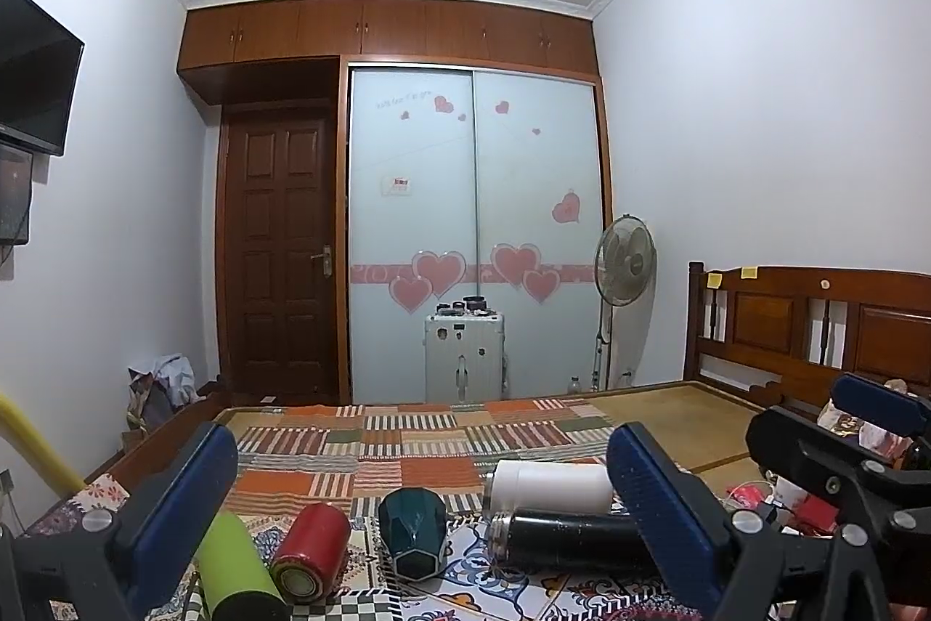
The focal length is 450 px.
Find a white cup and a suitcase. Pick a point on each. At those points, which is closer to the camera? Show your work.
White cup: at (550, 486), depth ≈ 43.3 cm
Suitcase: at (467, 357), depth ≈ 202.3 cm
Compare the depths: 43.3 < 202.3
Answer: white cup
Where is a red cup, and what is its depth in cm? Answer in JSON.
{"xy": [311, 550], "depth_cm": 34.7}
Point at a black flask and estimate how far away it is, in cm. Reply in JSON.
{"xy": [572, 540], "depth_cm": 35.5}
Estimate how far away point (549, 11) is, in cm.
233.1
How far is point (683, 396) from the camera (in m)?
1.487
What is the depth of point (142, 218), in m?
1.918
